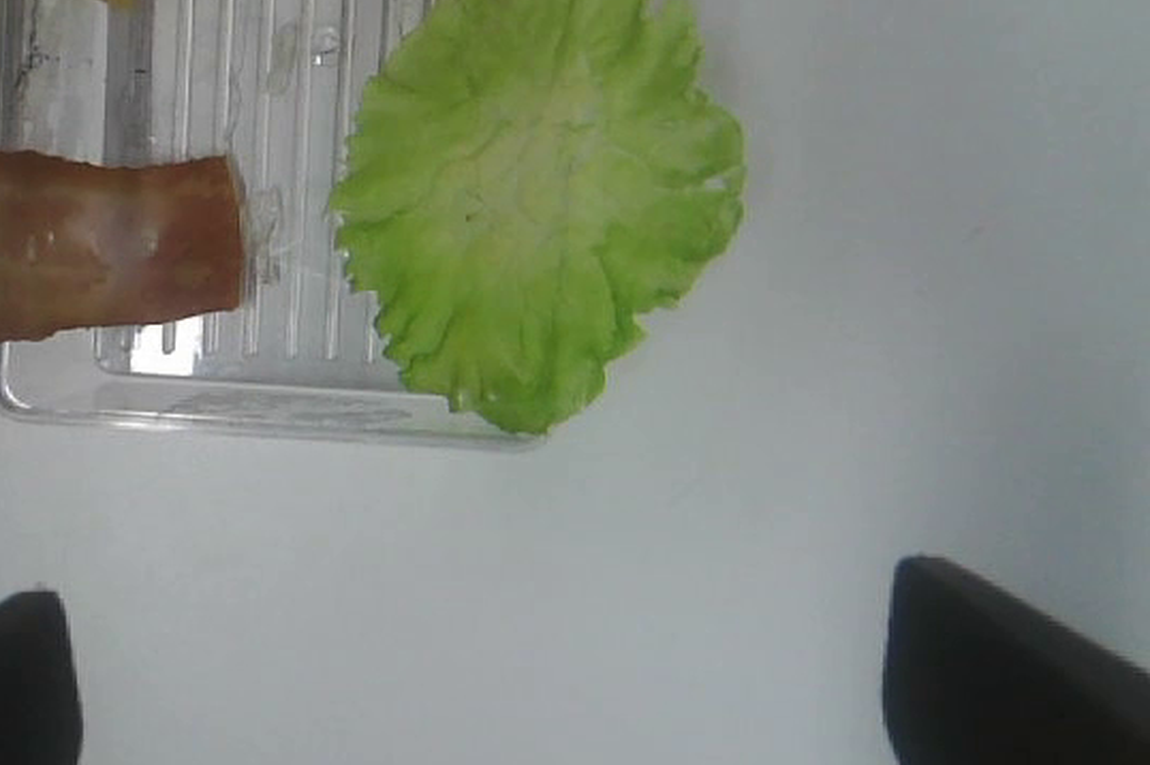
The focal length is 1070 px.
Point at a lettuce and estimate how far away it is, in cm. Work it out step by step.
Location: (539, 191)
Edge pixels: (385, 350), (687, 4)
Apparent span = √((687 - 385)² + (350 - 4)²) = 459 px
True span ≈ 11.3 cm
Depth = focal length × true span / apparent span = 1070 × 11.3 / 459 = 26.3 cm
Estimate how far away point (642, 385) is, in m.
0.297
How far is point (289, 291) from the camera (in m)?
0.295
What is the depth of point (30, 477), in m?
0.300
